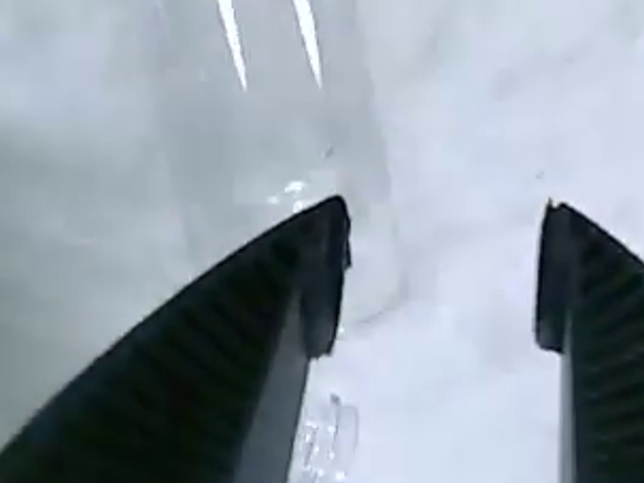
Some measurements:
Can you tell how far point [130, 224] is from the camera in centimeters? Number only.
19.5
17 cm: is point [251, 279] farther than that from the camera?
No.
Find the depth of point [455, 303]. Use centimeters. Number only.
20.2
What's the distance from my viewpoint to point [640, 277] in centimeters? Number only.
11.6
